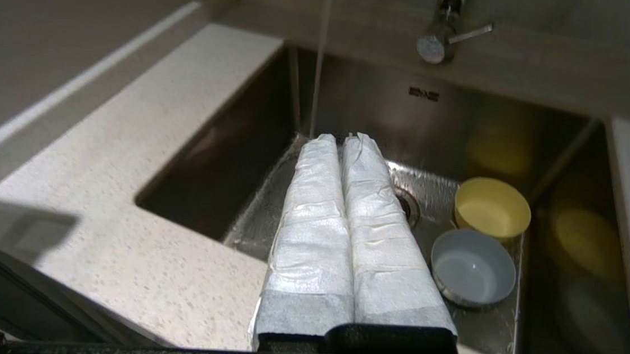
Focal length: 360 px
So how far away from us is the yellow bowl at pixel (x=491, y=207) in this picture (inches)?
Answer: 25.8 in
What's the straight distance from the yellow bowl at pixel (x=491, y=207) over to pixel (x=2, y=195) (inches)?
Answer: 28.6 in
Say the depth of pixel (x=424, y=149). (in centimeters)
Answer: 68.7 cm
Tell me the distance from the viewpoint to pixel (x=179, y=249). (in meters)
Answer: 0.371 m
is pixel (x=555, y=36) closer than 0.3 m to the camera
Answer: nope
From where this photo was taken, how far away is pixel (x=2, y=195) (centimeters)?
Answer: 40.9 cm
